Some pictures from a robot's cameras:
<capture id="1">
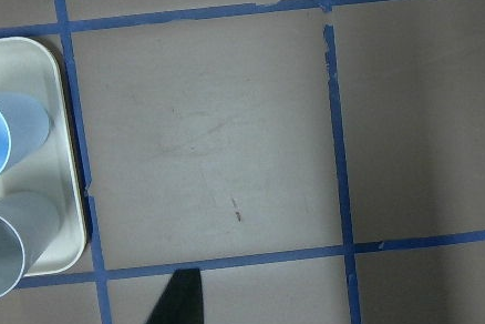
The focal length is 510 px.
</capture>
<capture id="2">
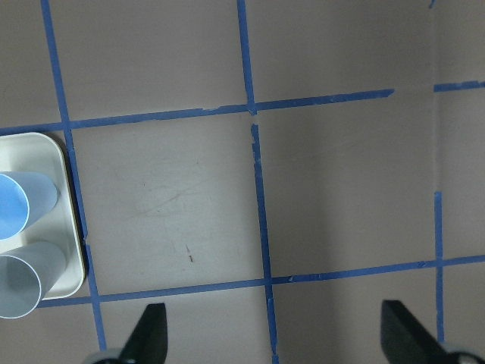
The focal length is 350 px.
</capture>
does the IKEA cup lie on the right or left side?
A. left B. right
A
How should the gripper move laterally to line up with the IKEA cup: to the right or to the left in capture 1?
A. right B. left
B
